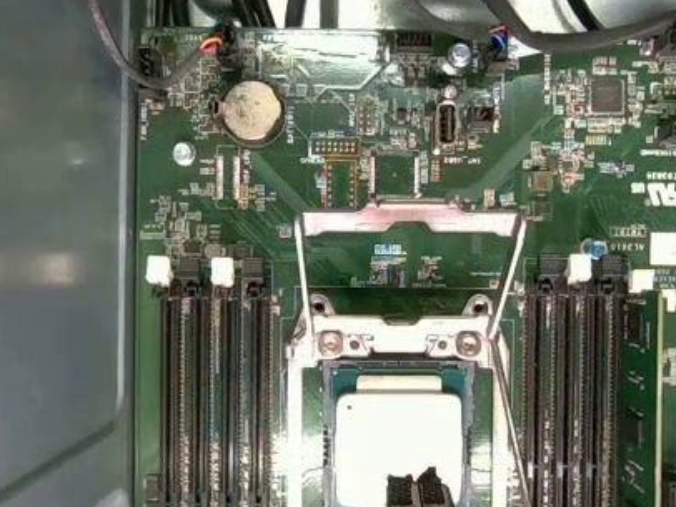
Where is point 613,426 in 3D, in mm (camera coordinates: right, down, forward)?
(94, 59, 218)

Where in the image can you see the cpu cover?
(408, 216)

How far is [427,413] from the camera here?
0.217 m

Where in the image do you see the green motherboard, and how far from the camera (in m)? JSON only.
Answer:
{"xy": [631, 195], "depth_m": 0.225}

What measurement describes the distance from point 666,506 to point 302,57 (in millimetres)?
199

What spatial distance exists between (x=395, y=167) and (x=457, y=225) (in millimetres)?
30

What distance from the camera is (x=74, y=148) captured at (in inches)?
7.50

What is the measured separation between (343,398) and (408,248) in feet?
0.181

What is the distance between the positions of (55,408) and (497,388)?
136 mm

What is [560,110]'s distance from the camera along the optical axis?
0.743ft

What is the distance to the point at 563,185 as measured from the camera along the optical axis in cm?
22.6

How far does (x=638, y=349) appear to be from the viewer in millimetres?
204

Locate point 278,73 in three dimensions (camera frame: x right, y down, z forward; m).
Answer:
(-0.020, -0.062, 0.231)

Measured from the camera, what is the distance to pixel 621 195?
225 mm

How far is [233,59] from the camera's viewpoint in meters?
0.225

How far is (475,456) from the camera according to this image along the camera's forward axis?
0.221 m

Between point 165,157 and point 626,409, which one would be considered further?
point 165,157
